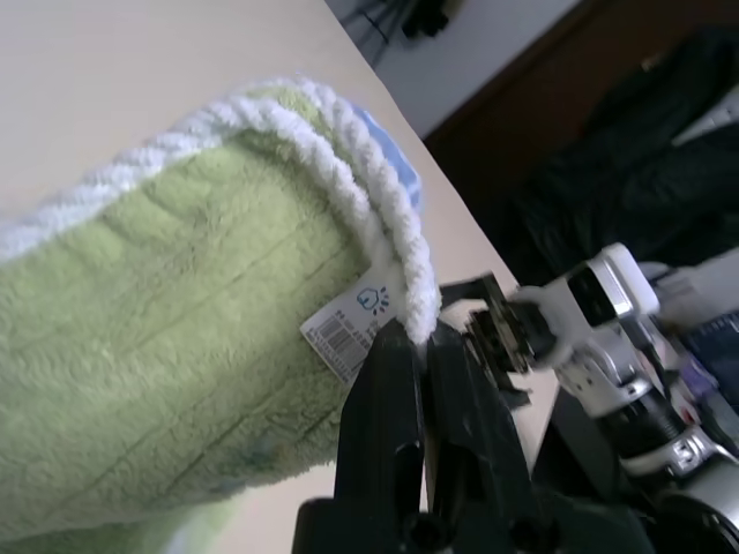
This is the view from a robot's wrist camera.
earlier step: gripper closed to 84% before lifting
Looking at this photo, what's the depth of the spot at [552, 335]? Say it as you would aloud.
Thirty-three centimetres
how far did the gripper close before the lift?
it closed to 84%.
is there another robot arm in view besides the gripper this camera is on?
yes, there's another one over on the right.
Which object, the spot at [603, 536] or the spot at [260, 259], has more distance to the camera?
The spot at [260, 259]
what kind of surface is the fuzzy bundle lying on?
a plain, pale tabletop
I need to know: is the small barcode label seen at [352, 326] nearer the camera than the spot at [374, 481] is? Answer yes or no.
No
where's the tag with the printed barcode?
on the green towel, next to the white rope
